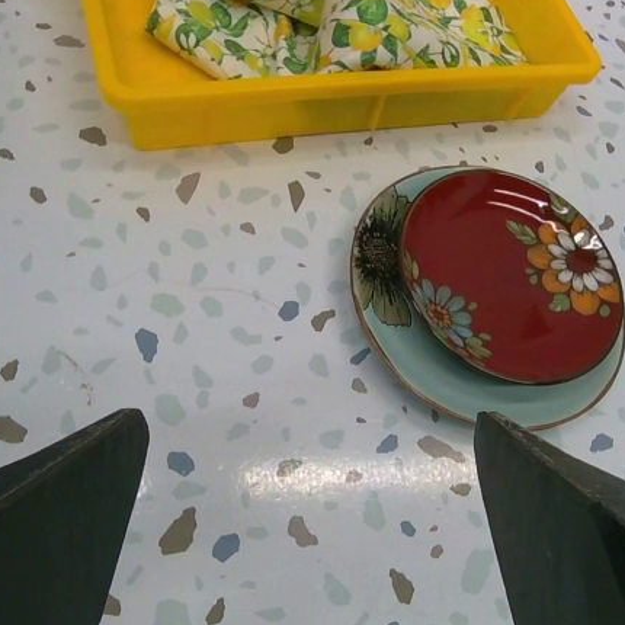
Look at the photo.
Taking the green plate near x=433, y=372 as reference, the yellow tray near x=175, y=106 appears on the left side in the photo.
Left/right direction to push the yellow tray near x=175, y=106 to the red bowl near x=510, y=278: right.
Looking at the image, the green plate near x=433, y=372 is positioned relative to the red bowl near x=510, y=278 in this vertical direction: down.
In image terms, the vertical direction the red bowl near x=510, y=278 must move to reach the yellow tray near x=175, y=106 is up.
